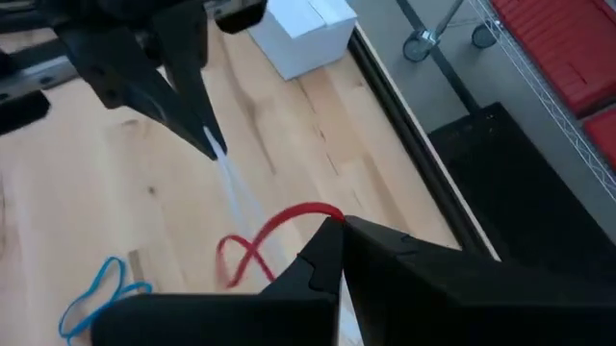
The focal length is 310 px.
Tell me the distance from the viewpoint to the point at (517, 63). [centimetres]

approximately 108.6 centimetres

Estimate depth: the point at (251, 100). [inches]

approximately 16.4 inches

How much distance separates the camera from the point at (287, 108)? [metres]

approximately 0.422 metres

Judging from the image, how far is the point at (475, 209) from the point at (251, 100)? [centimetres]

approximately 45.3 centimetres

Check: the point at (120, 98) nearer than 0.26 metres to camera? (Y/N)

Y

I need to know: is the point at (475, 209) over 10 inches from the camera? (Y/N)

Y

